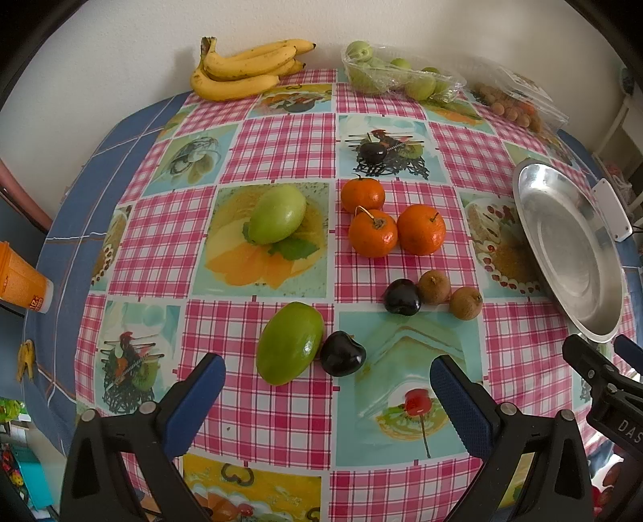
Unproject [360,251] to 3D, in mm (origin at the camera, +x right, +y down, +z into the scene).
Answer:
(25, -22, 177)

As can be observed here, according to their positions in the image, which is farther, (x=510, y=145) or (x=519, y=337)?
(x=510, y=145)

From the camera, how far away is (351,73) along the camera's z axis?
0.830ft

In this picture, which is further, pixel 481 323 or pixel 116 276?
pixel 116 276

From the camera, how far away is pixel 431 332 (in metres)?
0.168

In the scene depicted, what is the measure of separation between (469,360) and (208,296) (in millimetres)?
209

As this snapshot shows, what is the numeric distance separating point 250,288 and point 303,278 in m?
0.042

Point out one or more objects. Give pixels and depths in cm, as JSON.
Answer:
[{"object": "dark plum", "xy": [342, 354], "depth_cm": 14.6}]

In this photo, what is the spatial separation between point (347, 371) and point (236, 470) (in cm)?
11.4

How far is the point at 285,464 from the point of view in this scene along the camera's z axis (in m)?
0.136

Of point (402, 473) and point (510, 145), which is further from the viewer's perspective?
point (510, 145)

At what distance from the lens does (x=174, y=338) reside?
171 mm

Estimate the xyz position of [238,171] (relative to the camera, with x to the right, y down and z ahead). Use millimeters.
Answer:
(-92, -118, 231)

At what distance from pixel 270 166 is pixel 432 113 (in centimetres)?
24.2

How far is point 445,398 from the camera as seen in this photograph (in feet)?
0.279

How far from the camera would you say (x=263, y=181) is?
0.223 meters

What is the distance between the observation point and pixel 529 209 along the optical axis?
20.6 centimetres

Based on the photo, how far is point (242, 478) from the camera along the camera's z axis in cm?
13.1
